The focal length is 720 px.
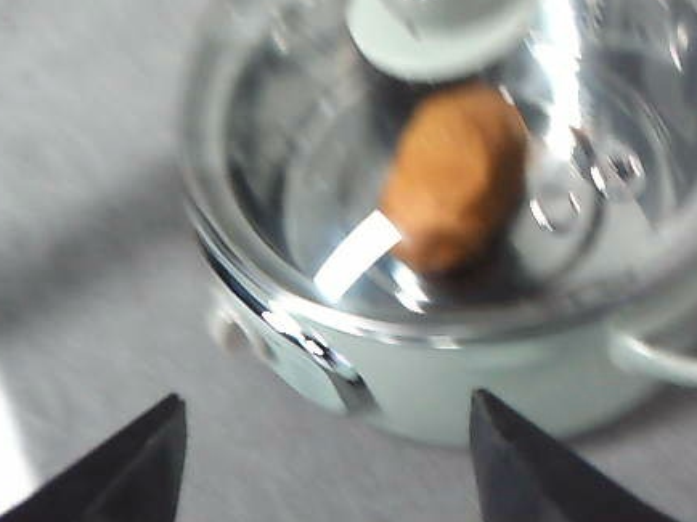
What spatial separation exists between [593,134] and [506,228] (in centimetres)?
6.5

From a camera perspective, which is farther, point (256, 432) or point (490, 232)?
point (256, 432)

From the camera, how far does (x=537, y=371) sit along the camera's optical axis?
25.9 centimetres

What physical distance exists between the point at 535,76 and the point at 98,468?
338 millimetres

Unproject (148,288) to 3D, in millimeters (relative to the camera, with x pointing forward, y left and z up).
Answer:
(444, 123, -17)

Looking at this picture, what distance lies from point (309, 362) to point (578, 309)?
10.7 cm

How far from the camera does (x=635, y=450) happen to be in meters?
0.345

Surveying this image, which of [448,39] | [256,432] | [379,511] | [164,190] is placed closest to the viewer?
[448,39]

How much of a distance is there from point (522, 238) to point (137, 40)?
35.3cm

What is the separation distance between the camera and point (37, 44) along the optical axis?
0.582m

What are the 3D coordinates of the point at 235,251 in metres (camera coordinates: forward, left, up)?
(0.288, 0.045, 0.004)

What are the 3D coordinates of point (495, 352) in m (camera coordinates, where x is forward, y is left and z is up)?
(0.248, -0.049, -0.031)

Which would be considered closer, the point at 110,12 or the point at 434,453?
the point at 434,453

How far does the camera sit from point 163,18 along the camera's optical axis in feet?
1.849

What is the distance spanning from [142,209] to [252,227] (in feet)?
0.657

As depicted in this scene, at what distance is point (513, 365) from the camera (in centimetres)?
25.4

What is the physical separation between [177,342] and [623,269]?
0.867ft

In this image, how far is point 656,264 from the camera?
0.796 ft

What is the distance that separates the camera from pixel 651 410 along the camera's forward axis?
1.155 feet

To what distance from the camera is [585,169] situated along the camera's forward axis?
376mm

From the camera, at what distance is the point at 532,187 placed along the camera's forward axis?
0.384 m

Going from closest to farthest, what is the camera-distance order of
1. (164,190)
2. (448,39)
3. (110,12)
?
1. (448,39)
2. (164,190)
3. (110,12)
